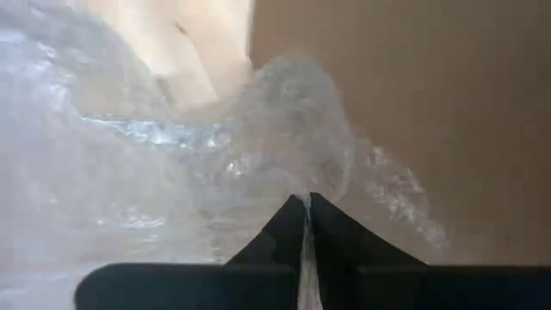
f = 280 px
- please estimate depth for the spot at pixel (27, 293)
Use a full sentence.
- From the viewpoint of this photo, the spot at pixel (27, 293) is 14.5 cm away.
- distance the spot at pixel (97, 129) and the spot at pixel (133, 132)
Use a full sentence.
- The real-world distance between the spot at pixel (97, 129) and the spot at pixel (133, 132) is approximately 2.4 cm.
- Please report the distance between the lens and the spot at pixel (188, 119). Use a full sentence.
- Seen from the camera, the spot at pixel (188, 119) lies at a depth of 21.2 cm.
- How far into the scene is the spot at pixel (133, 132), counting from the camera? Use a full sentence.
- Looking through the camera, the spot at pixel (133, 132) is about 19.6 cm away.
- Can you tell how far the spot at pixel (97, 129) is from the camera? Use a full sentence.
- The z-distance from the camera to the spot at pixel (97, 129) is 19.3 cm.
